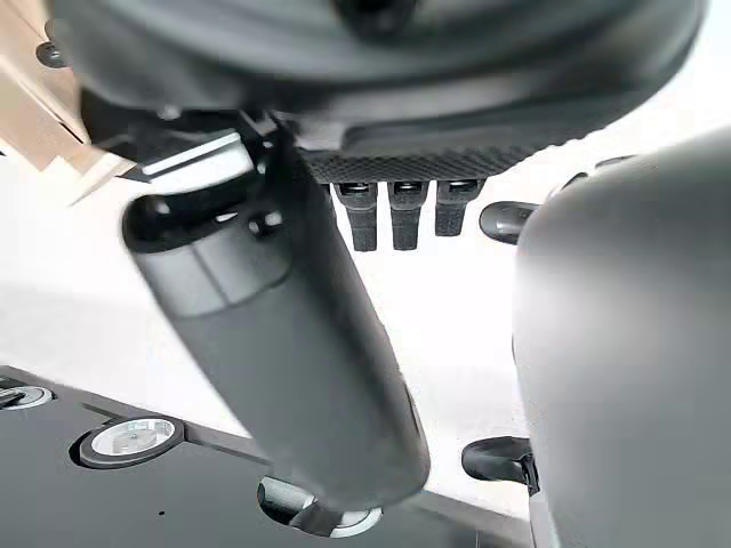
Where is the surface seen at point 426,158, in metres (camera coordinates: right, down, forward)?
(0.014, -0.027, 0.076)

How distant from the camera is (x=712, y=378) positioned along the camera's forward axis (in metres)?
0.06

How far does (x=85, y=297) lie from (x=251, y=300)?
2.943ft

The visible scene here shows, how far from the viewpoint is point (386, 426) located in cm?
7.4

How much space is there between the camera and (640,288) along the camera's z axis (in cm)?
7.5

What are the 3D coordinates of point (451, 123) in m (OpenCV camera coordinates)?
(0.014, -0.025, 0.055)

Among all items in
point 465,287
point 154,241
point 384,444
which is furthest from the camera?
point 465,287

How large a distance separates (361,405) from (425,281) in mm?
531

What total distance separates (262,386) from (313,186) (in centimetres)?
3.7

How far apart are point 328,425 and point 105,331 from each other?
849 millimetres

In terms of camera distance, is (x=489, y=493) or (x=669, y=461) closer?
(x=669, y=461)

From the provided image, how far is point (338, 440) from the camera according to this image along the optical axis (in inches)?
2.74

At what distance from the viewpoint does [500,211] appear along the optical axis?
55.6cm

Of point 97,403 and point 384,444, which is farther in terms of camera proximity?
point 97,403

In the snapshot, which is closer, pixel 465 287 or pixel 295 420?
pixel 295 420

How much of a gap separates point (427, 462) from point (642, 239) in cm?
7.6

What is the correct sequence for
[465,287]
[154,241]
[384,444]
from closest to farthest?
[154,241]
[384,444]
[465,287]

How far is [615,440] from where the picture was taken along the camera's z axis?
0.224 feet

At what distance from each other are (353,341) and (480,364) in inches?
22.13

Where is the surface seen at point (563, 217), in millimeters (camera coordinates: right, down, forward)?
(78, -25, 133)

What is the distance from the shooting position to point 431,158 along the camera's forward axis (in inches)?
3.01

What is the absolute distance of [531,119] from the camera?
53mm

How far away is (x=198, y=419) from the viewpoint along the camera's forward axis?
25.65 inches
